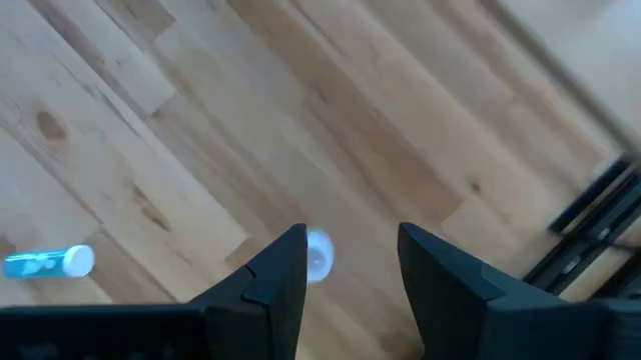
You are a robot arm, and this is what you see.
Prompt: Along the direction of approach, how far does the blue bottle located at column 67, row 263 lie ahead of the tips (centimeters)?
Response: 13.4 centimeters

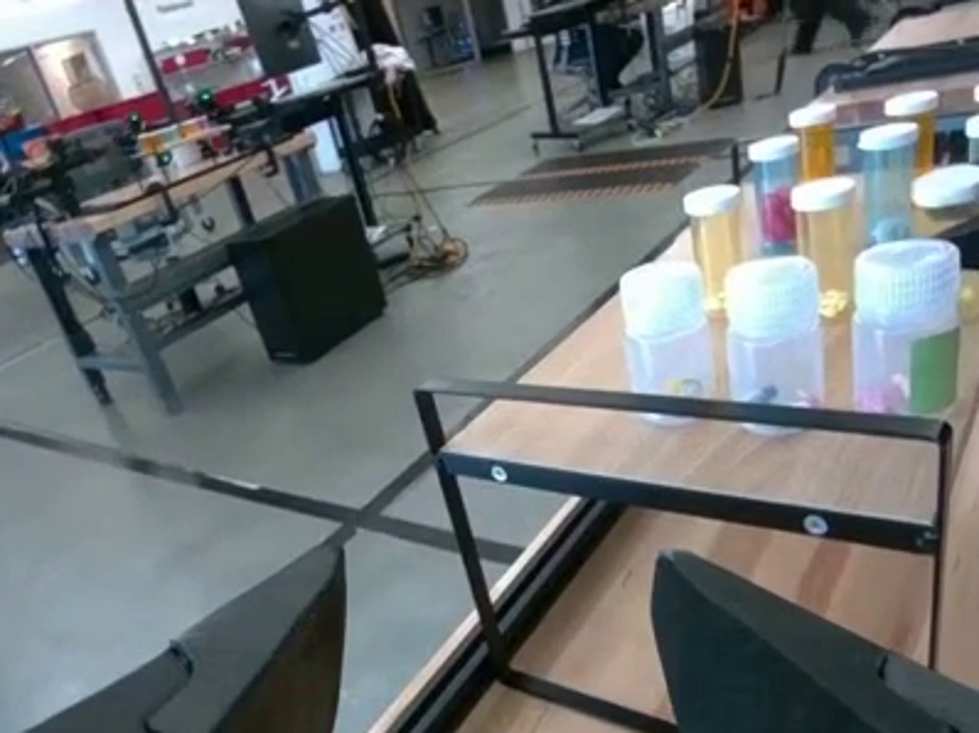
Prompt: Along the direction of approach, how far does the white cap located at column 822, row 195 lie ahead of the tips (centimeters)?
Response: 27.1 centimeters

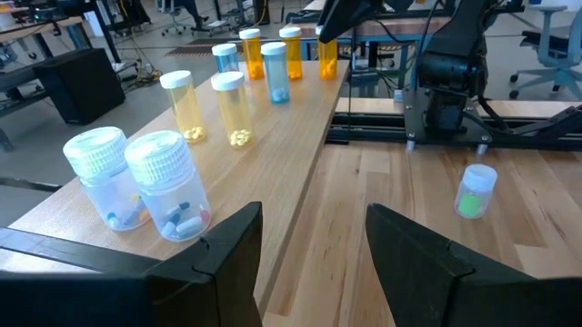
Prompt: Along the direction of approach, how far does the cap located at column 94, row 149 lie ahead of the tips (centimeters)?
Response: 5.9 centimeters

